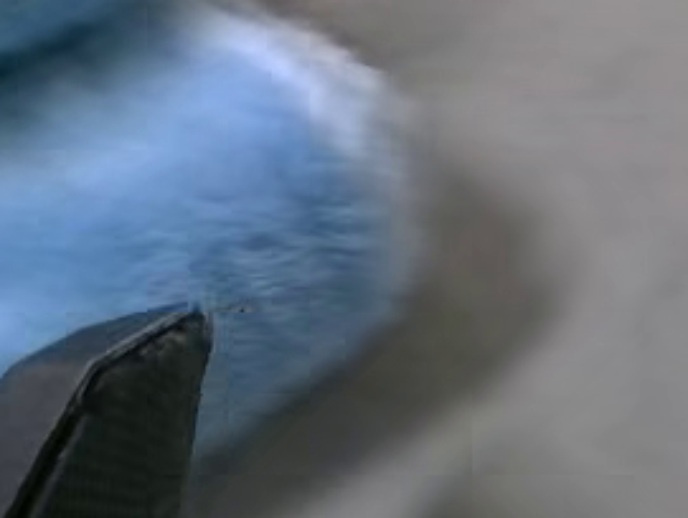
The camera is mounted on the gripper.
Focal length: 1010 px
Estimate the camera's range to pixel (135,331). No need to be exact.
3 inches

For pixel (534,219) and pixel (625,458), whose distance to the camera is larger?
Pixel (534,219)

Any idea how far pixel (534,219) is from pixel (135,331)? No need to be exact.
3 inches

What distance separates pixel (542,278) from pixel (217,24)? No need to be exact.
2 inches

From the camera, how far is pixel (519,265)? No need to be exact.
5 inches

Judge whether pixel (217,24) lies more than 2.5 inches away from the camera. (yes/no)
Yes

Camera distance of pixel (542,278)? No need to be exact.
5 inches

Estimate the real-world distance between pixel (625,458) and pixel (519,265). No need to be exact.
1 inch

